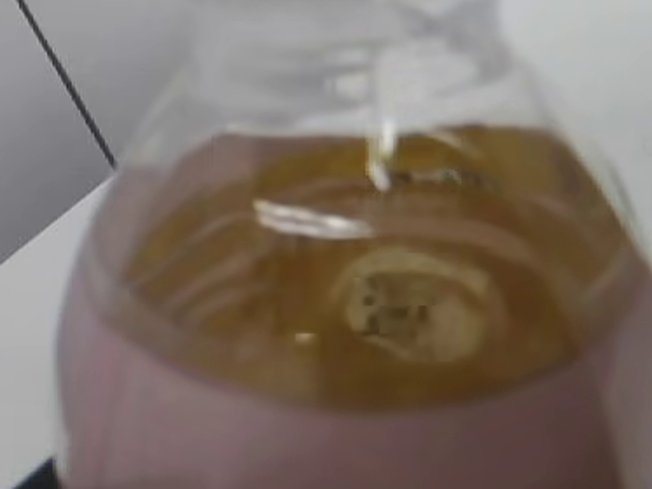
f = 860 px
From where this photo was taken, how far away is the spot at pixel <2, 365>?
The photo places the spot at pixel <2, 365> at a depth of 359 mm.
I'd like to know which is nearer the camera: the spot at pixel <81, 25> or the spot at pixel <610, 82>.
Of the spot at pixel <610, 82> and the spot at pixel <81, 25>, the one nearer the lens is the spot at pixel <610, 82>.
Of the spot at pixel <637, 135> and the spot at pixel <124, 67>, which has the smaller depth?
Between the spot at pixel <124, 67> and the spot at pixel <637, 135>, the nearer to the camera turns out to be the spot at pixel <637, 135>.
